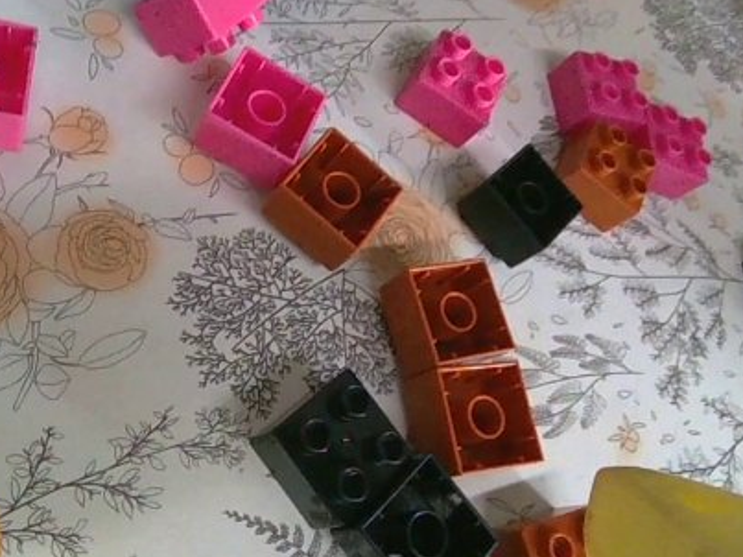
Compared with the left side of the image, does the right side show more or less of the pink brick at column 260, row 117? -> less
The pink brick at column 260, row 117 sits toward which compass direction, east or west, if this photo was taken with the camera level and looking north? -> west
